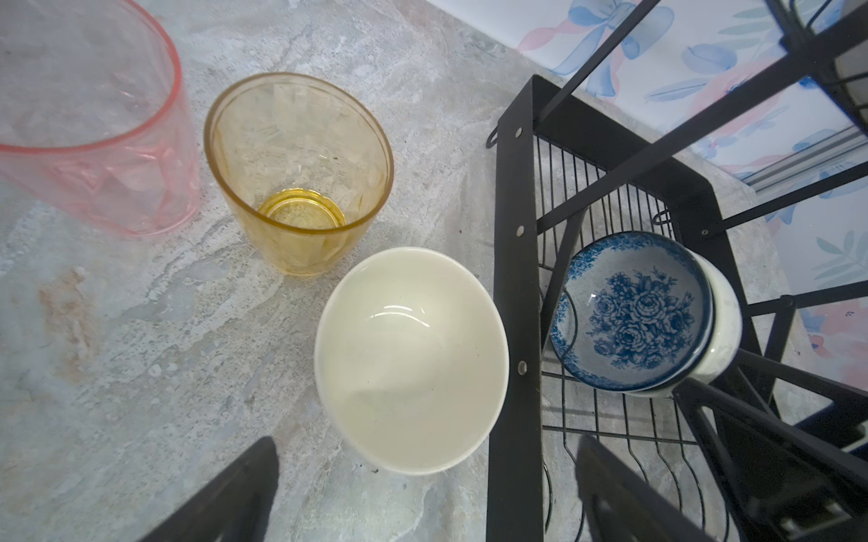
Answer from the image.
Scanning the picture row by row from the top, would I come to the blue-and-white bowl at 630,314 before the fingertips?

yes

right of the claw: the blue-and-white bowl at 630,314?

yes

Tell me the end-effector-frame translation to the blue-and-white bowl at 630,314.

right by 17.9 cm, down by 5.6 cm, forward by 15.8 cm

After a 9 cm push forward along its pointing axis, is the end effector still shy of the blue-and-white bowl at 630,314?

yes

